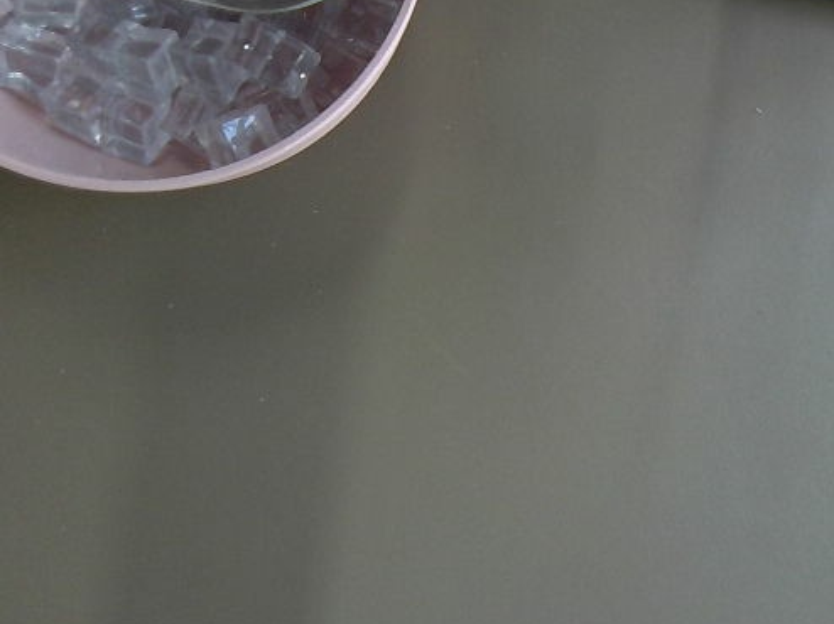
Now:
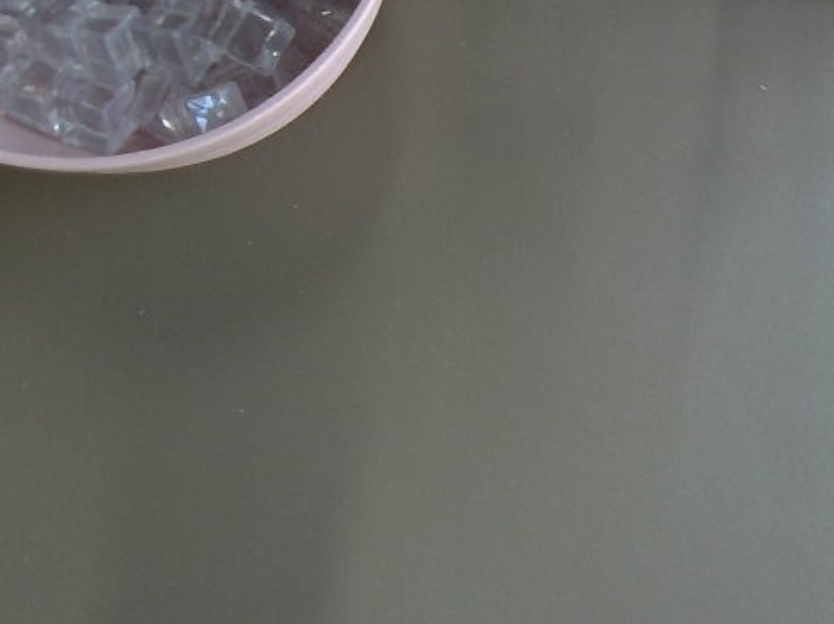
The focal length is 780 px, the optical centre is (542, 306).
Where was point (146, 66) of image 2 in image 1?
[181, 84]
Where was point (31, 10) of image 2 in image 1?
[76, 29]
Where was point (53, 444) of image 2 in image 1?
[89, 426]
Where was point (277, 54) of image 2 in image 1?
[304, 76]
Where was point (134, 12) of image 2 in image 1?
[172, 36]
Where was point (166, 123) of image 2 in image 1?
[200, 141]
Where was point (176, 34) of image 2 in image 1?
[211, 59]
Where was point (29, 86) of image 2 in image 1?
[74, 102]
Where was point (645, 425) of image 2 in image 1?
[635, 425]
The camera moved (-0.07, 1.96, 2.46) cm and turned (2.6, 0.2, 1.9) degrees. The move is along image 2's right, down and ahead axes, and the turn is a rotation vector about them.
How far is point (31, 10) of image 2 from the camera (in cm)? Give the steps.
In image 1: (76, 29)
Lens distortion: small
Without the rotation = (76, 29) rotated by (-2.6, -0.2, -1.9) degrees = (71, 83)
Disparity in y = 83 - 10 = 73 px
Pixels from centre = 83 - 306 = -223 px
Depth = (focal length × move down - pixels from centre × move ahead) / disparity = (780 × 1.96 - (-223) × 2.46) / 73 = (1528.8 - (-548.58)) / 73 = 2077.38 / 73 = 28.5 cm
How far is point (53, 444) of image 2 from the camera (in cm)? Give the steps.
In image 1: (89, 426)
Lens distortion: small
Without the rotation = (89, 426) rotated by (-2.6, -0.2, -1.9) degrees = (86, 478)
Disparity in y = 478 - 444 = 34 px
Pixels from centre = 478 - 306 = 172 px
Depth = (focal length × move down - pixels from centre × move ahead) / disparity = (780 × 1.96 - 172 × 2.46) / 34 = (1528.8 - 423.12) / 34 = 1105.68 / 34 = 32.5 cm
